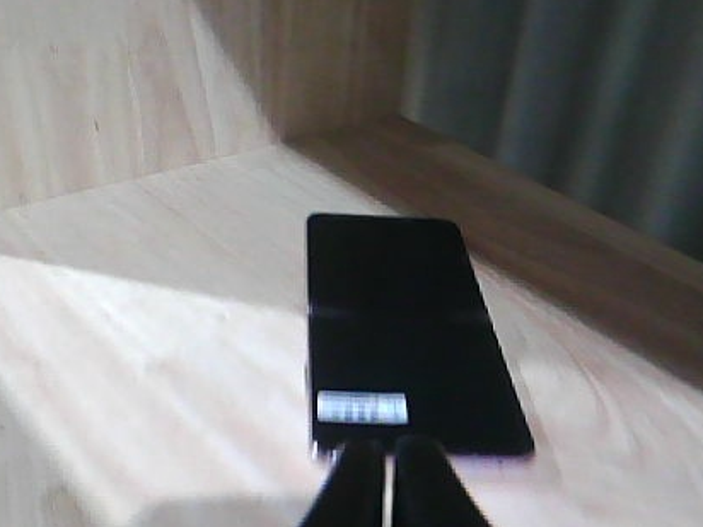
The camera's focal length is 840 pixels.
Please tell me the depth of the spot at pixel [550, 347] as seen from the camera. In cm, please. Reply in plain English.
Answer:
The estimated depth of the spot at pixel [550, 347] from the camera is 34.8 cm.
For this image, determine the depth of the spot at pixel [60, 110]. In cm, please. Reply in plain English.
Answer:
The spot at pixel [60, 110] has a depth from the camera of 40.4 cm.
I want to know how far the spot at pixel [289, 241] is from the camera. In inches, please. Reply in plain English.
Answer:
In camera coordinates, the spot at pixel [289, 241] has a depth of 16.1 in.
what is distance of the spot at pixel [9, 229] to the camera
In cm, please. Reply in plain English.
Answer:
The z-distance from the camera to the spot at pixel [9, 229] is 39.7 cm.
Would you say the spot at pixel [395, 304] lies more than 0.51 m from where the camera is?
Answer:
No.
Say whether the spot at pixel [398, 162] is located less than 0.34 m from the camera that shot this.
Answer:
No.
